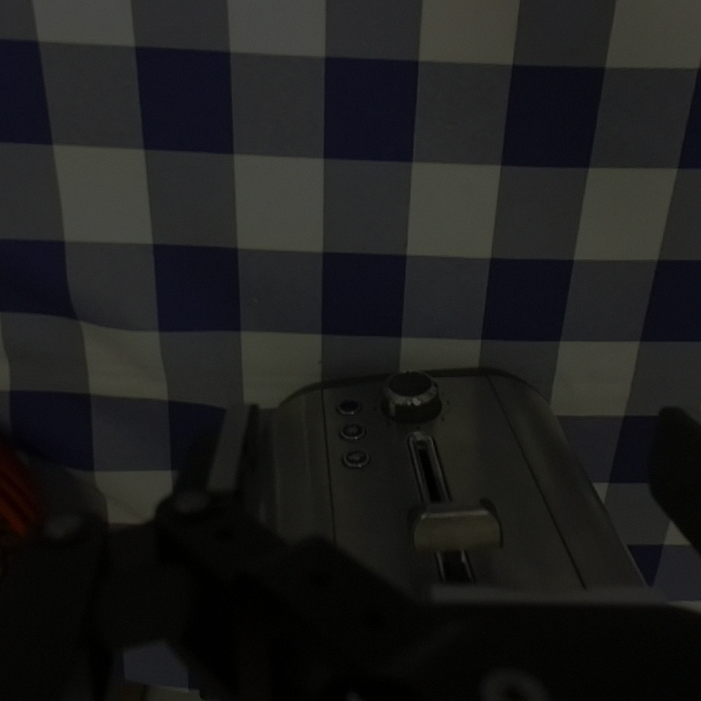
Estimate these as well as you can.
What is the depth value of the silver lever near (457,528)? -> 0.247 meters.
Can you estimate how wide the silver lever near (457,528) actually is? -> 0.016 meters.
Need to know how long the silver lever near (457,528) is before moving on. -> 0.030 meters.
